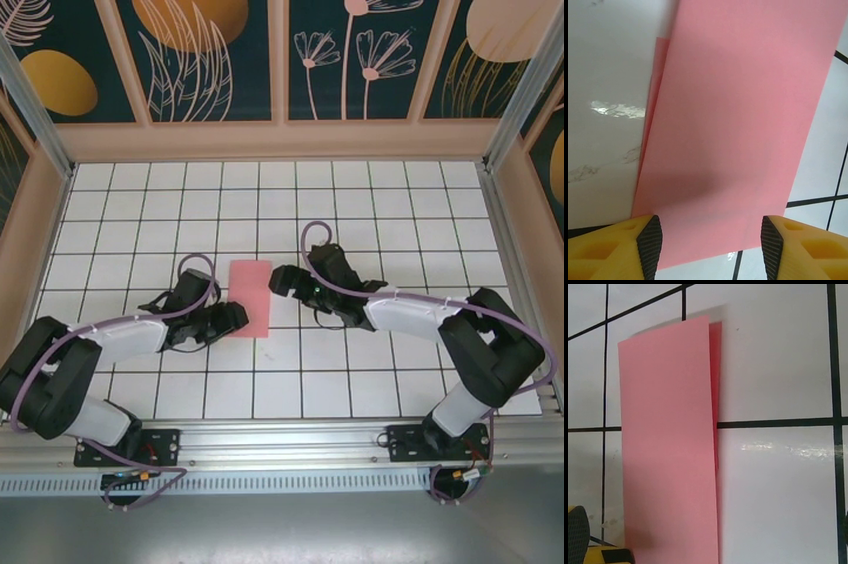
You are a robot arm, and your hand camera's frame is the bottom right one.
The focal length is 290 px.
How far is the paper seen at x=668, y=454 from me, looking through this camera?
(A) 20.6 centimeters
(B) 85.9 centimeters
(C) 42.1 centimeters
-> A
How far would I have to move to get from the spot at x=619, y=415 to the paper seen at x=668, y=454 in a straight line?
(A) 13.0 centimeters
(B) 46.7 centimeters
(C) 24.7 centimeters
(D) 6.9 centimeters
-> D
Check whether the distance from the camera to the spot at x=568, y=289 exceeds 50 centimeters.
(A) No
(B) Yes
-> A
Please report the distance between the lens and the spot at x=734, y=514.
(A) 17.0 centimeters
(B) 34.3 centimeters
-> A
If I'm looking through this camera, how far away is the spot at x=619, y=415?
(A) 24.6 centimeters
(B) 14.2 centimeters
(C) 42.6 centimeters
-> A
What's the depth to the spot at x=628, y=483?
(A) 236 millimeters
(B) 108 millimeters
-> A
